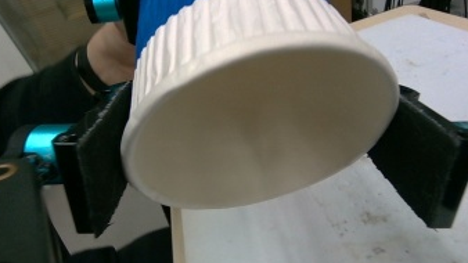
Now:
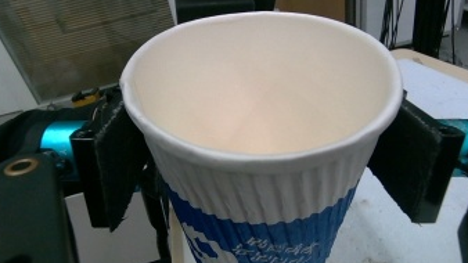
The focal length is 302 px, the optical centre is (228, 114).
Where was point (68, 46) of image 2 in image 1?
[71, 30]
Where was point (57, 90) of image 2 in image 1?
hidden
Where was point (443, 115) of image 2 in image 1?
[449, 68]
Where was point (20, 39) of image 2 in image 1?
[22, 26]
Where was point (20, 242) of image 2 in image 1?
on the gripper
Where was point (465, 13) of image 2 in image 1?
out of view
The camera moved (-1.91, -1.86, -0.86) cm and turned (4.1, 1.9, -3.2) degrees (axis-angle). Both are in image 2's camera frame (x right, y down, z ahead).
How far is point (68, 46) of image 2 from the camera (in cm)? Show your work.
Same point in image 1: (71, 30)
Lens distortion: small
Corrected for the turn = (71, 30) rotated by (-4.1, -1.9, 3.2) degrees = (65, 43)
Shift in x = 65 - 68 = -3 px, too small to triangulate
Estimated depth ~ 233.5 cm
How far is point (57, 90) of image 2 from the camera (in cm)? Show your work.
Same point in image 1: hidden, so can't triangulate
Estimated depth ~ 244.4 cm
